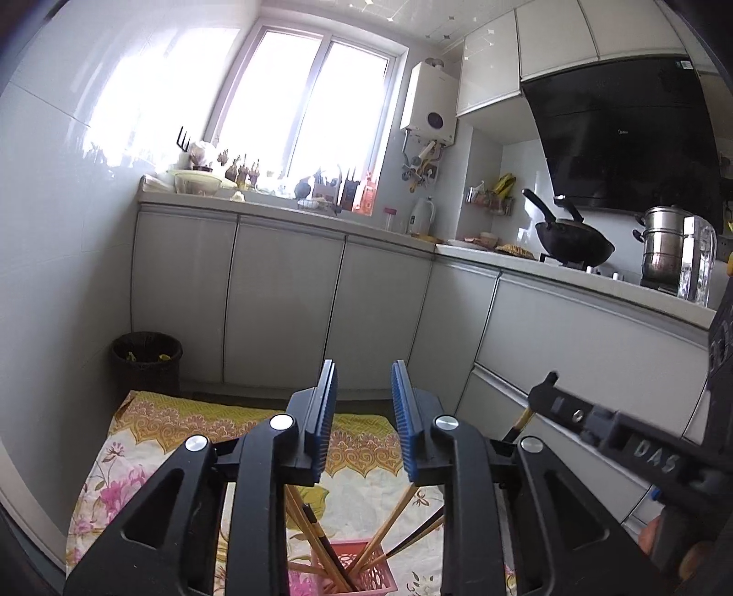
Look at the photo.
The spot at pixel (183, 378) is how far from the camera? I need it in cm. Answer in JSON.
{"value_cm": 91.9}
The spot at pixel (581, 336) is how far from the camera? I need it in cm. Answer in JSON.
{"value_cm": 56.0}
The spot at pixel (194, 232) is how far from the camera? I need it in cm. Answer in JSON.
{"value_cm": 82.7}
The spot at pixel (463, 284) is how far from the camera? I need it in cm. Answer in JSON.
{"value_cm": 101.5}
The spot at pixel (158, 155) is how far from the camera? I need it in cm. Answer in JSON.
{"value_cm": 76.6}
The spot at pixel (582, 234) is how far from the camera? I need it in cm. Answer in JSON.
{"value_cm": 72.5}
